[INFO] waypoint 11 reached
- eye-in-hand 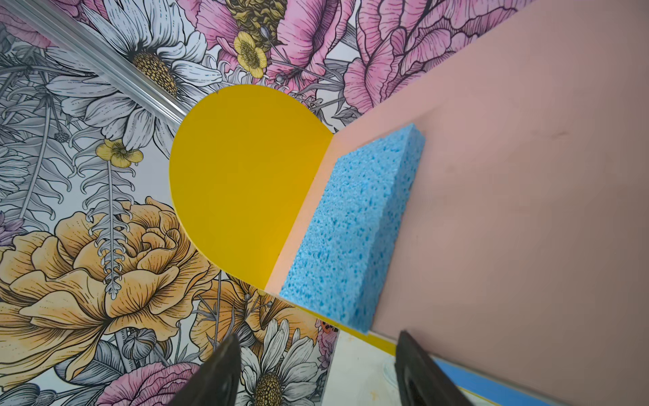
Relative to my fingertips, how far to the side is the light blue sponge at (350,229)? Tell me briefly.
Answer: Looks like 2.2 cm right.
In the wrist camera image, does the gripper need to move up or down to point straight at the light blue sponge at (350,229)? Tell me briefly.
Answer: Up, in the camera frame.
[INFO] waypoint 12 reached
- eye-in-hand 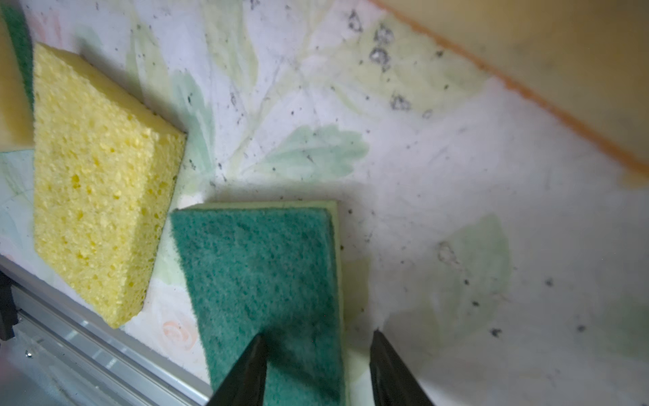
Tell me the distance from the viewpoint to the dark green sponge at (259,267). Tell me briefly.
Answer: The depth is 8.6 cm.
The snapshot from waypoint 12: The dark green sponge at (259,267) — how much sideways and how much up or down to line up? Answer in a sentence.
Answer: Move 2.1 cm left and 3.2 cm up to align with the dark green sponge at (259,267).
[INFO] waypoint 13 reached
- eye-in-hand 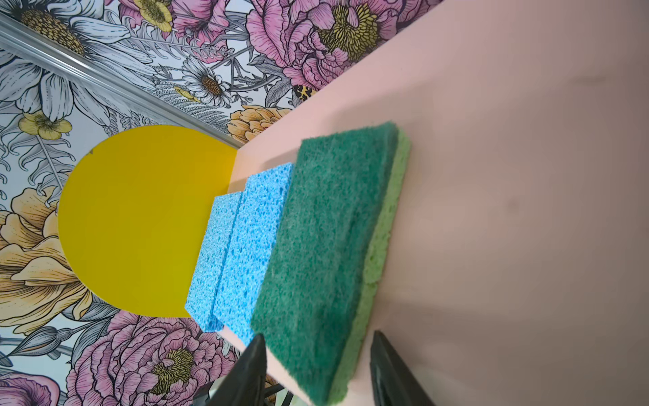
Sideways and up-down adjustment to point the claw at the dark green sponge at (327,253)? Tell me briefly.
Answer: Correction is 0.5 cm right and 2.3 cm up.
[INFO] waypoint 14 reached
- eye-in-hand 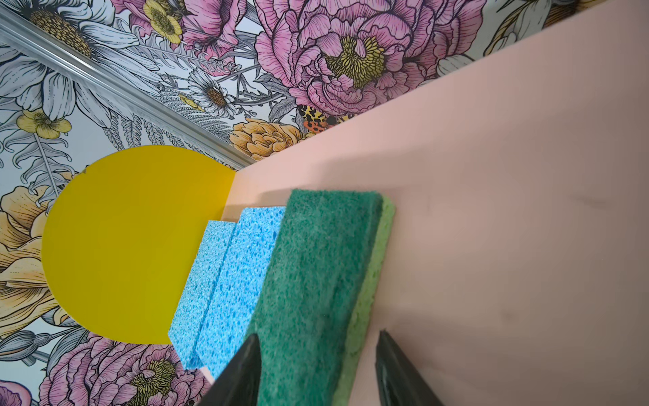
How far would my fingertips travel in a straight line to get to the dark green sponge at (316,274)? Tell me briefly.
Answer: About 3.0 cm.
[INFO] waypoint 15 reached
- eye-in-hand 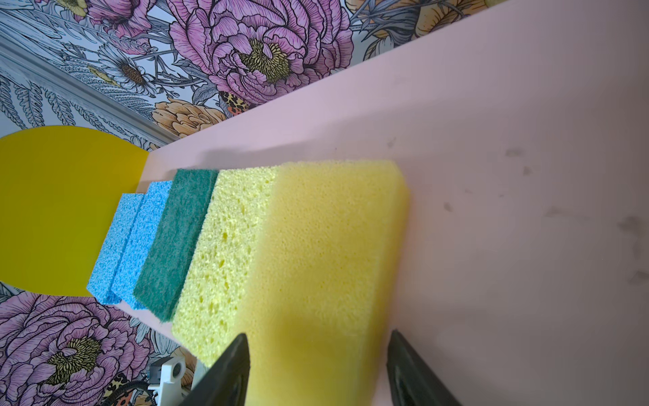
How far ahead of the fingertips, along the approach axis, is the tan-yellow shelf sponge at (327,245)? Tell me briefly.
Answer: Something like 2.5 cm.
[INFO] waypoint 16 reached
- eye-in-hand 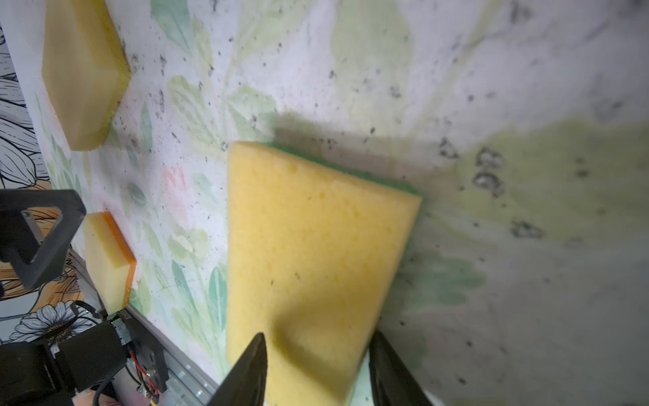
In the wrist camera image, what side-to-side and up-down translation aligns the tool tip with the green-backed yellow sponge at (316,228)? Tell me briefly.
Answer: Go 0.0 cm right and 5.0 cm up.
